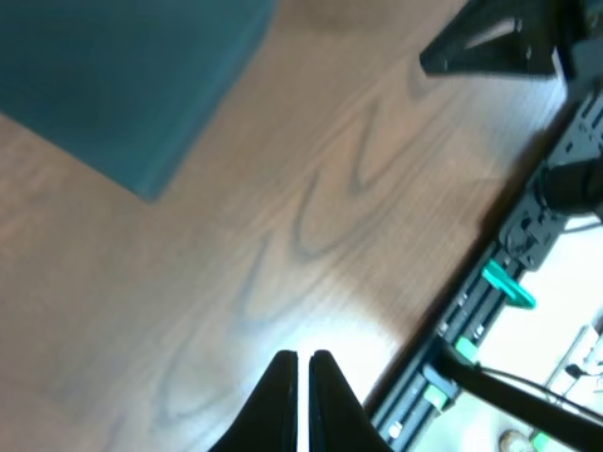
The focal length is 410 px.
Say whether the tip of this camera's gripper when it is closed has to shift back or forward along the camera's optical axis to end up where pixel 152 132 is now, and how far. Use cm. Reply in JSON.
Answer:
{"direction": "forward", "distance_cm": 21.7}

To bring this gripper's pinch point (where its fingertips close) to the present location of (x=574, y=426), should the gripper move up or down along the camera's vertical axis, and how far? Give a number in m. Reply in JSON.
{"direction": "down", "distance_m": 0.108}

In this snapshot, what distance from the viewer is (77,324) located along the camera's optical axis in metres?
0.373

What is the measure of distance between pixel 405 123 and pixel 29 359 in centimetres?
44.8

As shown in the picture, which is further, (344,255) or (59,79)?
(344,255)

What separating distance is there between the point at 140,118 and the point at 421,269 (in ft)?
1.090

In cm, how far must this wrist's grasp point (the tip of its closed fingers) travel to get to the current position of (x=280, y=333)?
33.8

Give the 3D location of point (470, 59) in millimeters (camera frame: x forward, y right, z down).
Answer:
(264, 110, -108)

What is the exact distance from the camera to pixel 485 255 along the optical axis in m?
0.470

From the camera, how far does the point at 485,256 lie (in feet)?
1.540

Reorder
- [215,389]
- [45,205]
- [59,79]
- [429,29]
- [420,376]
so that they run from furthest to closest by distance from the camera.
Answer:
[429,29] > [420,376] > [215,389] > [45,205] > [59,79]

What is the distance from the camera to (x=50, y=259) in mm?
370

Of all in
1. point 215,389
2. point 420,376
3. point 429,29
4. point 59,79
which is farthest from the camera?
point 429,29

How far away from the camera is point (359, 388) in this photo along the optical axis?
0.444 meters

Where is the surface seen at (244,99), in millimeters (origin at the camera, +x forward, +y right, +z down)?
(423, -59, -131)

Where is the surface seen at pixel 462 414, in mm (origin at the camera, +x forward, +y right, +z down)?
(477, 190, 223)

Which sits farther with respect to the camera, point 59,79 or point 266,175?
point 266,175

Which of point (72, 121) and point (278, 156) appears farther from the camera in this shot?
point (278, 156)

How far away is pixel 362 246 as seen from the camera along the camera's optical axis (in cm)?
45.1

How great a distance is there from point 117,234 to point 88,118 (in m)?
0.122

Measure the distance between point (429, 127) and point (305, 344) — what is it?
285 millimetres

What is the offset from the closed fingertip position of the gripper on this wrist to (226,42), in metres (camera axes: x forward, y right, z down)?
(0.233, -0.059, -0.182)

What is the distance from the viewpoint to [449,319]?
0.457 meters

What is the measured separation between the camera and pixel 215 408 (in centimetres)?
40.3

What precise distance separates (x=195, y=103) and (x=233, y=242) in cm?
14.7

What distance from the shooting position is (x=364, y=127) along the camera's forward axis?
457 mm

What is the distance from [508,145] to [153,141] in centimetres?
42.1
